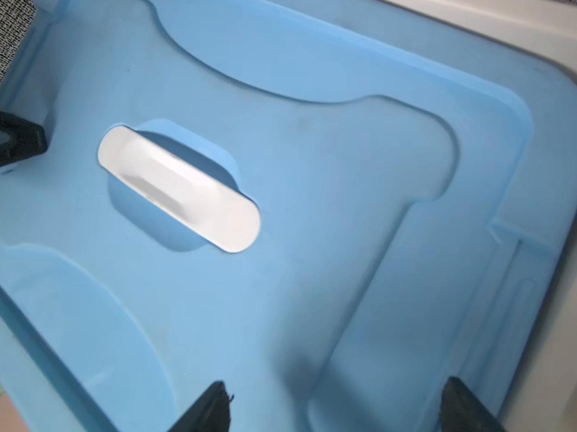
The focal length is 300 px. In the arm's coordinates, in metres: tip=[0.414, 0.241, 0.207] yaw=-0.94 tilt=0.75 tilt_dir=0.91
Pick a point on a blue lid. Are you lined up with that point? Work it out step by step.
Blue lid: pixel (405, 142)
Spot straight below the gripper: (336, 387)
Gap right in the picture ≈ 0.030 m
Gap up in the picture ≈ 0.086 m
Picture right, in the arm's axes = (cos(yaw), sin(yaw)) = (cos(-0.94), sin(-0.94)) = (0.590, -0.808)
Picture up, in the arm's axes = (-sin(yaw), cos(yaw)) = (0.808, 0.590)
Move = gap right * picture right + gap up * picture up = 0.030 * (0.590, -0.808) + 0.086 * (0.808, 0.590) = (0.087, 0.026) m
New position = tip + move = (0.414, 0.241) + (0.087, 0.026) = (0.501, 0.267) m
Distance to move = sqrt(0.087^2 + 0.026^2) = 0.091 m
Lined up (within 0.02 m)? 0.091 >= 0.02, so no
